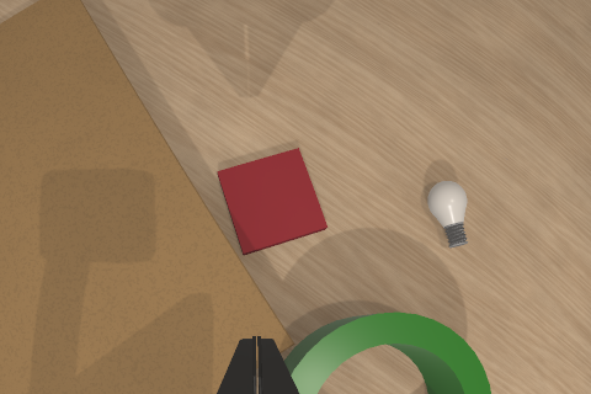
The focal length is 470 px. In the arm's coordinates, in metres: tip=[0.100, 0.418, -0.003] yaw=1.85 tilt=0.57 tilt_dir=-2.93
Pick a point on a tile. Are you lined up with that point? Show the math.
Tile: at (271, 201)
Where the gripper would land: (248, 340)
Offset right in the image ≈ 0.013 m
Offset up in the image ≈ 0.072 m
Image right, in the arm's axes = (cos(yaw), sin(yaw)) = (cos(1.85), sin(1.85)) = (-0.276, 0.961)
Image up, in the arm's axes = (-sin(yaw), cos(yaw)) = (-0.961, -0.276)
Move = offset right * image right + offset up * image up = 0.013 * (-0.276, 0.961) + 0.072 * (-0.961, -0.276) = (-0.073, -0.007) m
Goal = tip + move = (0.100, 0.418) + (-0.073, -0.007) = (0.027, 0.411) m
Distance to move = sqrt((-0.073)^2 + (-0.007)^2) = 0.073 m
Lined up (within 0.02 m)? 0.073 >= 0.02, so no
